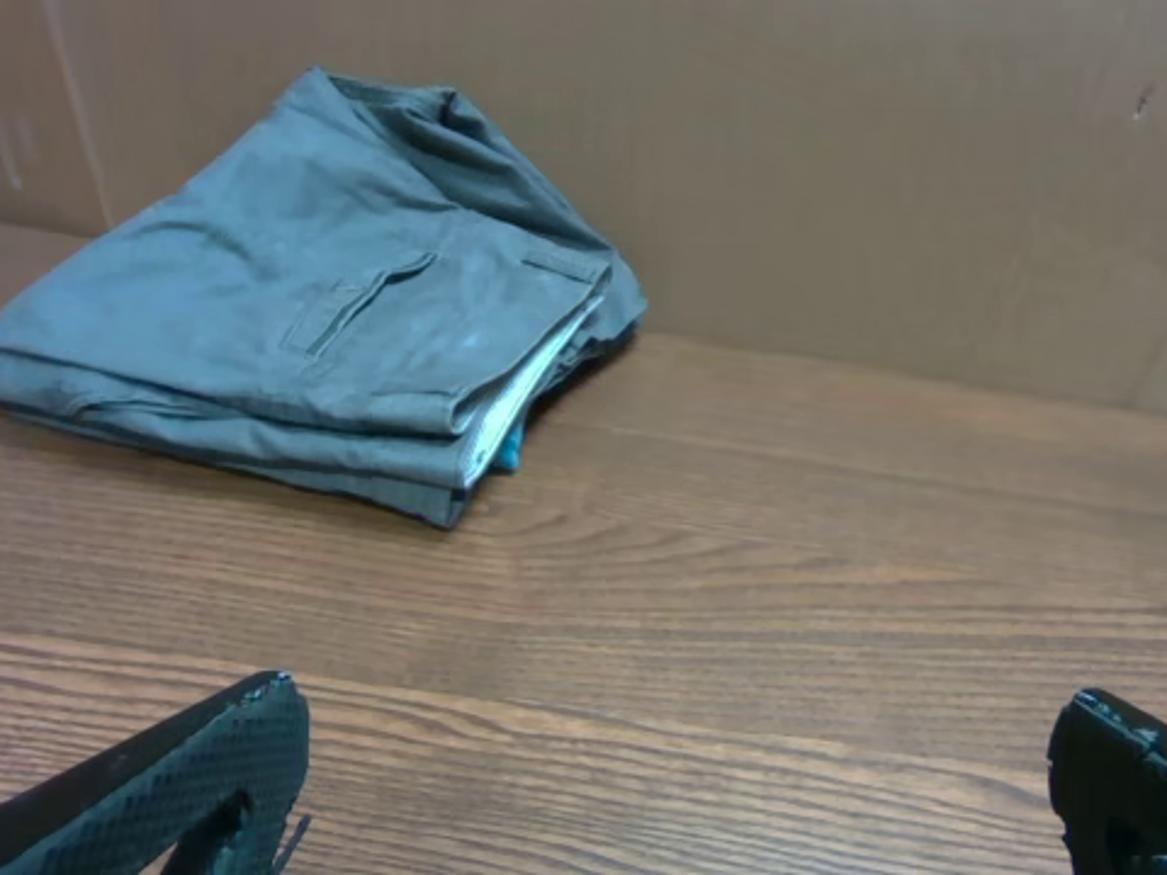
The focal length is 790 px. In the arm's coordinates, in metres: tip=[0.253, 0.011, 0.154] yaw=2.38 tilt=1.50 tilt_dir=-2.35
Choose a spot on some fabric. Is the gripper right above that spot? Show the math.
Fabric: at (312, 331)
Going straight down, the gripper lands: below the image
Gap right in the image ≈ -0.174 m
Gap up in the image ≈ 0.307 m
Image right, in the arm's axes = (cos(yaw), sin(yaw)) = (cos(2.38), sin(2.38)) = (-0.724, 0.690)
Image up, in the arm's axes = (-sin(yaw), cos(yaw)) = (-0.690, -0.724)
Move = gap right * image right + gap up * image up = -0.174 * (-0.724, 0.690) + 0.307 * (-0.690, -0.724) = (-0.086, -0.342) m
Target = tip + move = (0.253, 0.011) + (-0.086, -0.342) = (0.167, -0.331) m
Length of the move = sqrt((-0.086)^2 + (-0.342)^2) = 0.353 m
Lined up (within 0.02 m)? 0.353 >= 0.02, so no
